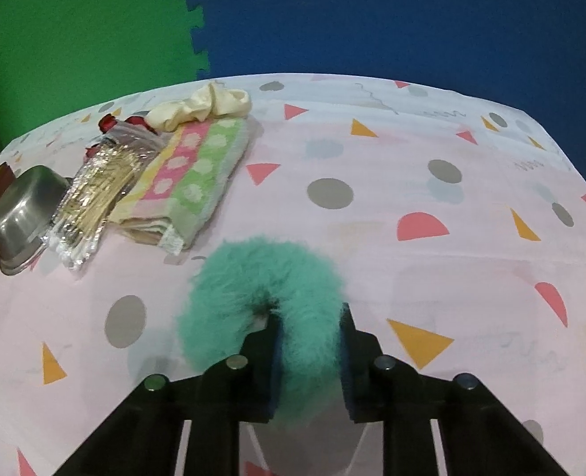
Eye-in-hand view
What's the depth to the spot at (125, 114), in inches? It's 11.7 inches away.
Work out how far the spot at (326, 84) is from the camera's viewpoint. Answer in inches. Roughly 11.8 inches.
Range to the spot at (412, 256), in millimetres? Depth: 145 millimetres.
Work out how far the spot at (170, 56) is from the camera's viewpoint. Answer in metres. Maybe 0.319 metres.
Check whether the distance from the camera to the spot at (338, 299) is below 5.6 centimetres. no
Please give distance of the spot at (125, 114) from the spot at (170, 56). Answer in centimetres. Somewhere around 11.7 centimetres.
